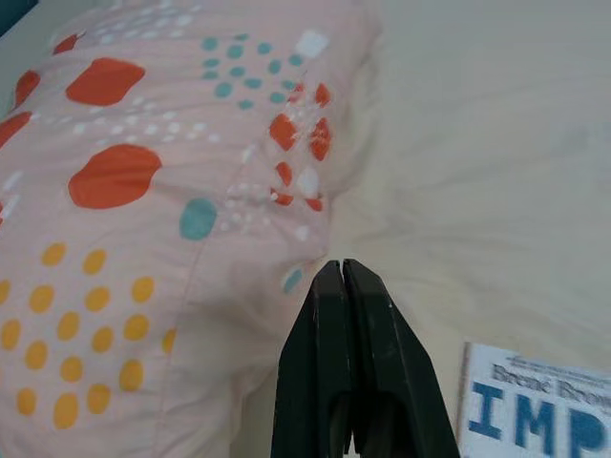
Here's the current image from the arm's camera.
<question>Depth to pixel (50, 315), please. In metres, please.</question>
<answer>0.229 m</answer>
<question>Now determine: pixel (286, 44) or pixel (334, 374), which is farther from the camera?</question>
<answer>pixel (286, 44)</answer>
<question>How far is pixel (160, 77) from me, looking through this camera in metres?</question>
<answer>0.319 m</answer>
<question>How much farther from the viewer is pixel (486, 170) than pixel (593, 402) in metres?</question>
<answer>0.148 m</answer>
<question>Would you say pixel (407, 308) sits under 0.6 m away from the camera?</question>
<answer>yes</answer>
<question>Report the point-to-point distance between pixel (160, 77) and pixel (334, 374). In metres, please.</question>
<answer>0.315 m</answer>
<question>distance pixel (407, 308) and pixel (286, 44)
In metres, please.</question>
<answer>0.276 m</answer>
